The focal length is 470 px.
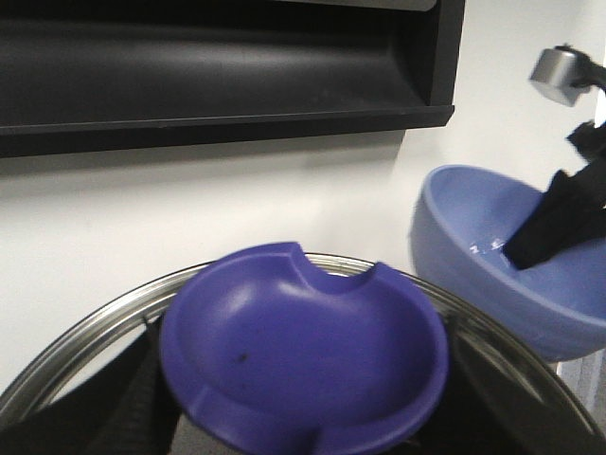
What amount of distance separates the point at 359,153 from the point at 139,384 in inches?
18.90

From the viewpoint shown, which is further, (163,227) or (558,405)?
(163,227)

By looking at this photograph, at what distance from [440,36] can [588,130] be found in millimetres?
208

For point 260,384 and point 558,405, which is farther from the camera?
point 260,384

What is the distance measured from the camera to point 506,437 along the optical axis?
0.265 ft

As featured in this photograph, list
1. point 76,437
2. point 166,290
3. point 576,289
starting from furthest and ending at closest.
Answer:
point 576,289 → point 166,290 → point 76,437

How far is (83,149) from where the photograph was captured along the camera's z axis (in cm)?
35.6

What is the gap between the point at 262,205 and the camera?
1.675ft

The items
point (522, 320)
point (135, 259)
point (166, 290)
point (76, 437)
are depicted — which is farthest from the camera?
point (135, 259)

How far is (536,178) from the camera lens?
70.1 centimetres

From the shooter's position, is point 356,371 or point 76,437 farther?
point 356,371

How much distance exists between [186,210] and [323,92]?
0.181 metres

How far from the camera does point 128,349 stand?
0.291ft

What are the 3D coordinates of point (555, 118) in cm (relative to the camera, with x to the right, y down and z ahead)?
(36.7, -13.1, 68.8)

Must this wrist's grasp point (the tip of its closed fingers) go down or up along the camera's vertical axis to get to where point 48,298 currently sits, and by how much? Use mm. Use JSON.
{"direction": "down", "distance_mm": 49}

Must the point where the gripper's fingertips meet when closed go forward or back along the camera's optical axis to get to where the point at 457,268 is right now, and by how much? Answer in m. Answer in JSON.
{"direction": "forward", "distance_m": 0.149}

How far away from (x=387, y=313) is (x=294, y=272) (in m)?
0.027

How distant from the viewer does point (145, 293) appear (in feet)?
0.581

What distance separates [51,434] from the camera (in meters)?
0.065

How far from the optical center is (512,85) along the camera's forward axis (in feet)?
2.079

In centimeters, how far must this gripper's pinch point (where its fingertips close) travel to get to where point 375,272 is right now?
2.6

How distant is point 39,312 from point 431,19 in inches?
18.48

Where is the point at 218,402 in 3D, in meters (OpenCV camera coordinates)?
(-0.016, 0.037, 0.090)

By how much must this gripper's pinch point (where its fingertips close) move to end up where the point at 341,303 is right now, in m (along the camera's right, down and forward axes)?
(0.010, -0.008, 0.005)

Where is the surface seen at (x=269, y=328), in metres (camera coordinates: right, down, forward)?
(-0.008, 0.030, 0.116)

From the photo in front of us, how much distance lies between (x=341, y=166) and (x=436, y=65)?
14.8 cm

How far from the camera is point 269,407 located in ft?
0.331
